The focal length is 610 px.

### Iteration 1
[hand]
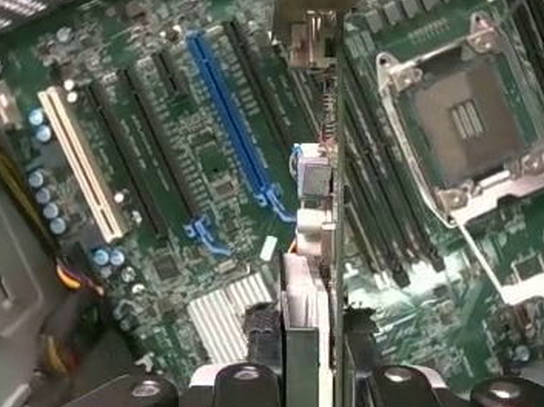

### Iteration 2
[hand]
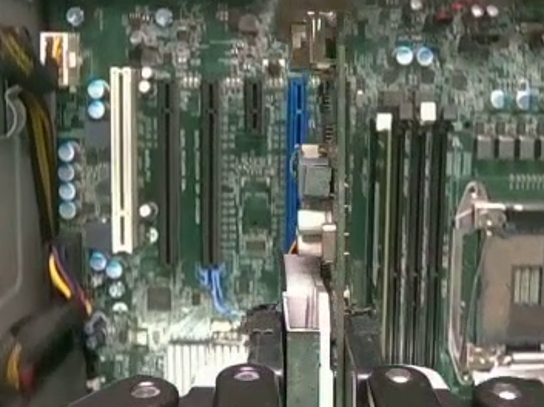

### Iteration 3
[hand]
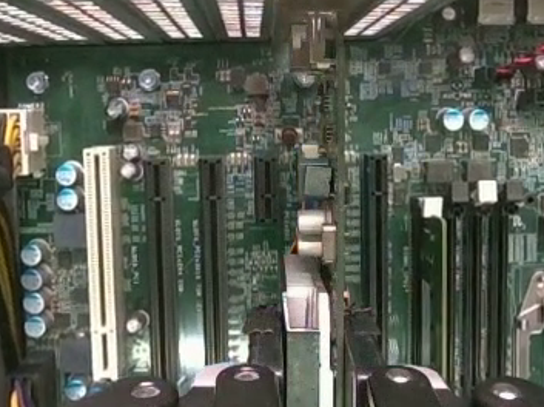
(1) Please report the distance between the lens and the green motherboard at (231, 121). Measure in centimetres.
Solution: 23.0 cm
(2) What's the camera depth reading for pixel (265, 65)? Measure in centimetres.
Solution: 22.8 cm
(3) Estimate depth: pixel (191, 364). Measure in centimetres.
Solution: 24.2 cm
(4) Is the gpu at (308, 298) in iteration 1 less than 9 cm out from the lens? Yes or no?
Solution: no
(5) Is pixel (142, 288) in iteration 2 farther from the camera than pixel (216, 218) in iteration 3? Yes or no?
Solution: yes
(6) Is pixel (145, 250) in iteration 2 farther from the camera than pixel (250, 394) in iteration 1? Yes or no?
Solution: yes
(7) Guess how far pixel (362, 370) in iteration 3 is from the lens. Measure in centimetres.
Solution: 11.8 cm
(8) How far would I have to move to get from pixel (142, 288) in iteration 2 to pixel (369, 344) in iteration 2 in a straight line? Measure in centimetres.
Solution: 19.0 cm
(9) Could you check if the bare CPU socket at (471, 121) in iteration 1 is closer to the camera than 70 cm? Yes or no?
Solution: yes
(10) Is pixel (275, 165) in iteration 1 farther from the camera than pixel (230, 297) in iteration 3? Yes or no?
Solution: yes
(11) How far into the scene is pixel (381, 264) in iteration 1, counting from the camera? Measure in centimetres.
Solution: 33.8 cm
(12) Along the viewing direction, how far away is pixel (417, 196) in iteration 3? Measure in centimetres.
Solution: 23.6 cm
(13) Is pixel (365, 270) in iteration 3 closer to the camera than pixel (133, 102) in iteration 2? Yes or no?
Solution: yes
